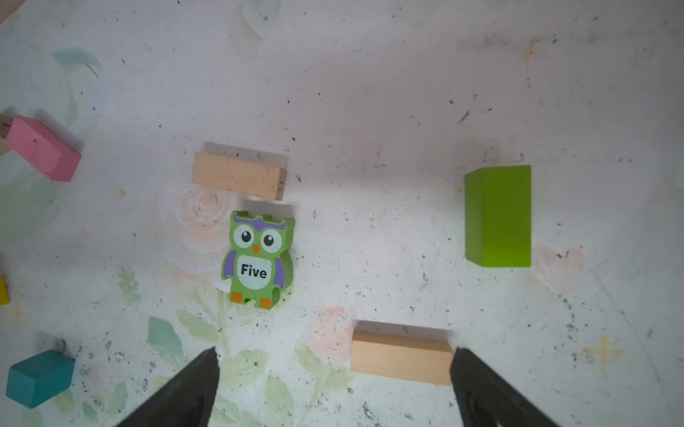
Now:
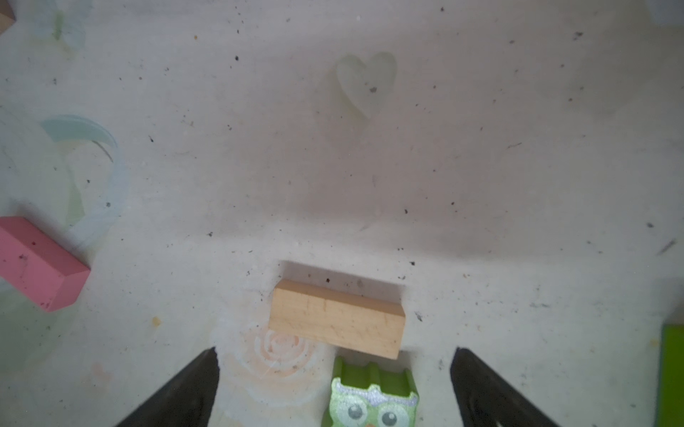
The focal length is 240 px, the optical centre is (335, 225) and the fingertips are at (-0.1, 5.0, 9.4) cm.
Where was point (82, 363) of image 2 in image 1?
[72, 227]
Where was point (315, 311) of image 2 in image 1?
[221, 167]
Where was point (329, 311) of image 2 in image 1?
[230, 166]
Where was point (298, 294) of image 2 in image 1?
[210, 155]
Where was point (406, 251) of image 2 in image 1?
[289, 130]
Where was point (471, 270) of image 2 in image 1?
[333, 142]
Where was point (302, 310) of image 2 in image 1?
[213, 167]
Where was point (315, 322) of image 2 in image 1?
[221, 175]
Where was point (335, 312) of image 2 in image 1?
[234, 166]
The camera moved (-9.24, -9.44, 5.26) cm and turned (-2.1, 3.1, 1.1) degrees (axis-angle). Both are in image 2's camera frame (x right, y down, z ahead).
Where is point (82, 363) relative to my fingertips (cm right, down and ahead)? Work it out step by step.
Same point in image 1: (72, 227)
Lens distortion: small
Without the rotation = (72, 227) rotated by (2.1, -3.1, -1.1) degrees = (42, 224)
Shift in y = 224 - 363 = -139 px
Pixels from centre = 224 - 225 = -1 px
Depth = (focal length · move down - pixels from centre · move ahead) / shift = (240 · (-9.44) - (-1) · 5.26) / (-139) = (-2265.6 - (-5.26)) / (-139) = -2260.34 / (-139) = 16.3 cm
Right of the camera ≈ -17.3 cm
Down from the camera ≈ 8.7 cm
Offset = (right, down, depth) - fingertips = (-17.3, 8.7, 16.3) - (-0.1, 5.0, 9.4) = (-17.2, 3.7, 6.9) cm
If I closed now, would that point be between the fingertips? no
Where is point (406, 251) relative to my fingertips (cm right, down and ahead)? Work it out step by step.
Same point in image 1: (289, 130)
Lens distortion: small
Without the rotation = (289, 130) rotated by (2.1, -3.1, -1.1) degrees = (273, 119)
Shift in x = 273 - 406 = -133 px
Pixels from centre = 273 - 335 = -62 px
Depth = (focal length · move right - pixels from centre · move ahead) / shift = (240 · (-9.24) - (-62) · 5.26) / (-133) = (-2217.6 - (-326.12)) / (-133) = -1891.48 / (-133) = 14.2 cm
Right of the camera = (x - centre x) · depth / focal length = (406 - 335) · 14.2 / 240 = 4.2 cm
Down from the camera = (y - centre y) · depth / focal length = (251 - 225) · 14.2 / 240 = 1.5 cm
Offset = (right, down, depth) - fingertips = (4.2, 1.5, 14.2) - (-0.1, 5.0, 9.4) = (4.3, -3.5, 4.8) cm
If I closed now, would that point be between the fingertips? no
